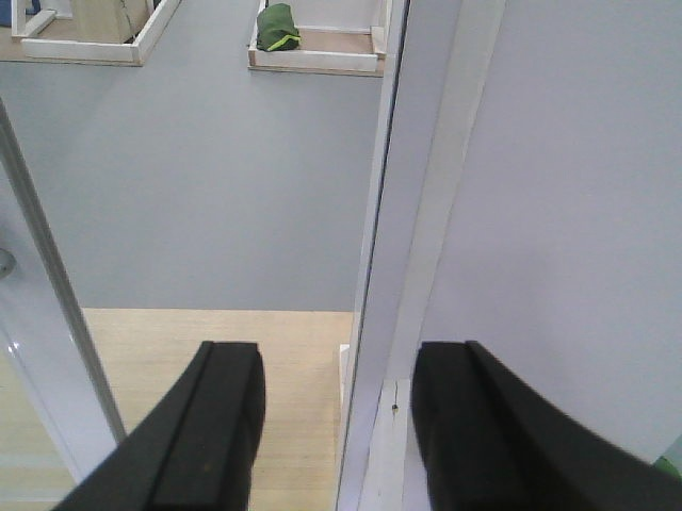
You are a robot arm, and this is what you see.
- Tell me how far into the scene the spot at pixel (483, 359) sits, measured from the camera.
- 10.6 centimeters
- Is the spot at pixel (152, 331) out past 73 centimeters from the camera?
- yes
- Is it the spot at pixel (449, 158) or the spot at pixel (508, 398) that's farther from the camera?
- the spot at pixel (449, 158)
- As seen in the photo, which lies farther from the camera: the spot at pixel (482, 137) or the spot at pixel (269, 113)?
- the spot at pixel (269, 113)
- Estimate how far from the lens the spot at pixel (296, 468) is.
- 110.7 centimeters
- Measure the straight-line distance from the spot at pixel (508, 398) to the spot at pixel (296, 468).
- 112.2 centimeters
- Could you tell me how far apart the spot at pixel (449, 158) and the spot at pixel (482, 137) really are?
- 2.8 centimeters
